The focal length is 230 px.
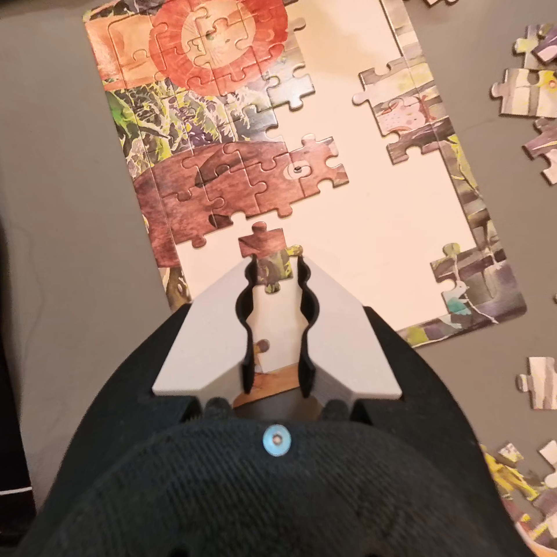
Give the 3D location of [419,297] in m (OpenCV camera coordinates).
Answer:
(0.090, 0.012, 0.150)

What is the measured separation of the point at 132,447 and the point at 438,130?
0.22 m

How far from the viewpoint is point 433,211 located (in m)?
0.15

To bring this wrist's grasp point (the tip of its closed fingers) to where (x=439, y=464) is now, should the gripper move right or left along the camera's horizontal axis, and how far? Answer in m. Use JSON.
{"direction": "right", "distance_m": 0.034}

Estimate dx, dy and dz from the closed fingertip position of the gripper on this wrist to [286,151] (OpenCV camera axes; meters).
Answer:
(0.005, -0.073, 0.008)

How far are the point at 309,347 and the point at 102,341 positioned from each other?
0.16 m

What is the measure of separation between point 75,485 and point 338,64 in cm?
23.7

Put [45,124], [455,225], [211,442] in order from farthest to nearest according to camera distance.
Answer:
[45,124] > [455,225] > [211,442]

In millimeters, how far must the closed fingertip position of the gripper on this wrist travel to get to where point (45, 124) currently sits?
199

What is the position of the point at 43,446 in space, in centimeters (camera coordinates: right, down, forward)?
(-16.0, 11.4, 15.9)

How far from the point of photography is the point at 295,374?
15.2 cm

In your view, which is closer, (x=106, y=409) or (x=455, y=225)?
(x=106, y=409)

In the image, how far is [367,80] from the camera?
16.0 centimetres

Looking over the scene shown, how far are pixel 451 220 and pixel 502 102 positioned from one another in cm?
8.5

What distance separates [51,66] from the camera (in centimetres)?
17.4

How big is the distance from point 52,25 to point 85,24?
2.7cm

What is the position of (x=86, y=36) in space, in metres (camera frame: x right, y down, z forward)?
(-0.142, -0.180, 0.174)

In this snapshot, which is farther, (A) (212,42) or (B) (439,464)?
(A) (212,42)

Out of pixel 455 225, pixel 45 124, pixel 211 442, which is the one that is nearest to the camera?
pixel 211 442

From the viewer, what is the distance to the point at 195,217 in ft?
0.53

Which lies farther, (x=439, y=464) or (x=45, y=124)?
(x=45, y=124)

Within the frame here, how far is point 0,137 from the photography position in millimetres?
174

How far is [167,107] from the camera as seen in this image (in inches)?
6.58

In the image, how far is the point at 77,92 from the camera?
0.564 feet

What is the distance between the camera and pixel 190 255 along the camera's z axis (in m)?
0.16

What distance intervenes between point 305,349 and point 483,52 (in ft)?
0.76

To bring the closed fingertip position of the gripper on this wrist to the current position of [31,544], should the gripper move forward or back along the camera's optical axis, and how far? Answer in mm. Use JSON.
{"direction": "back", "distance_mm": 113}
